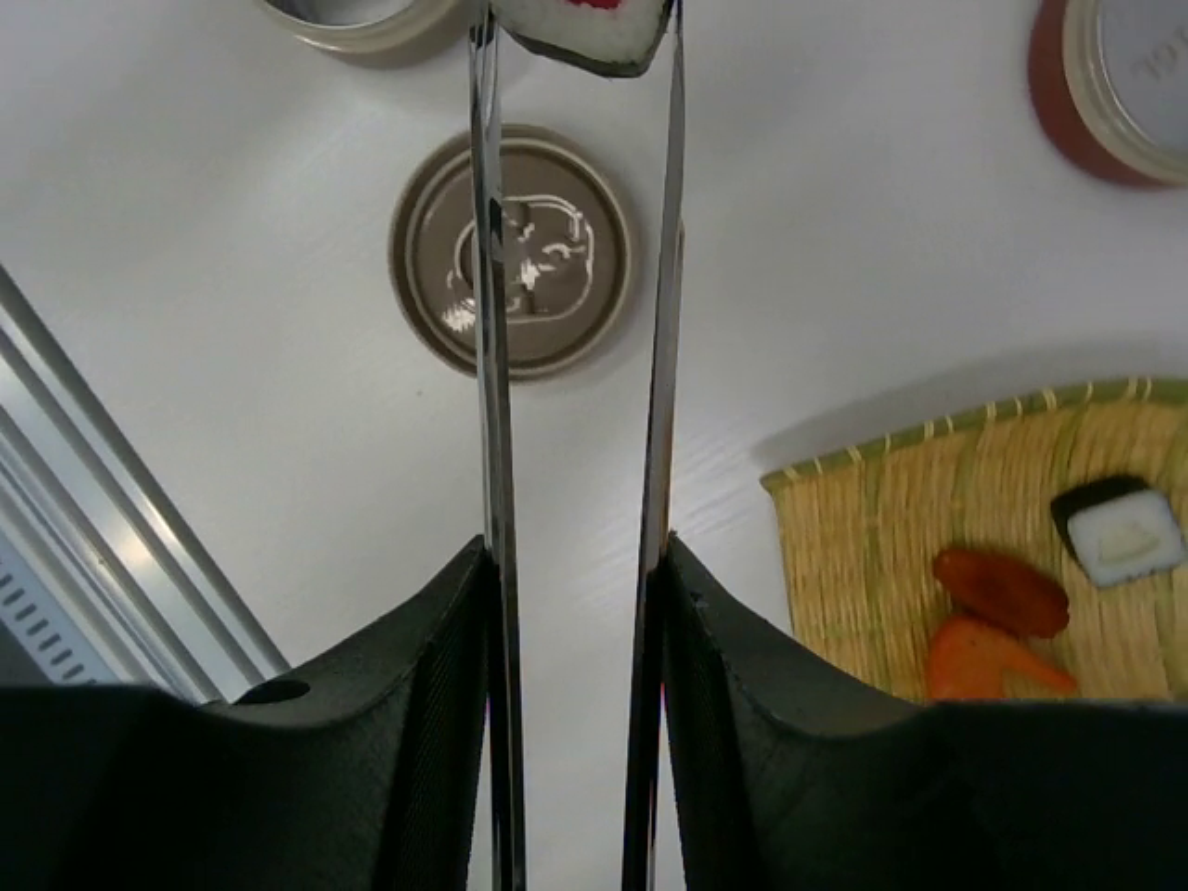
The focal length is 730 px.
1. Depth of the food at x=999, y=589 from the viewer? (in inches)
Looks like 13.3 inches.
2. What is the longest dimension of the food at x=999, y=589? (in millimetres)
I'd guess 71 millimetres.
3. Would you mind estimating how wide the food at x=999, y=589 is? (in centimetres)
3.1 centimetres, roughly.
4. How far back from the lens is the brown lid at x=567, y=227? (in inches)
Approximately 13.3 inches.
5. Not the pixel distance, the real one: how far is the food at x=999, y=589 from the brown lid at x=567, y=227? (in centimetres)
I'd say 26.4 centimetres.
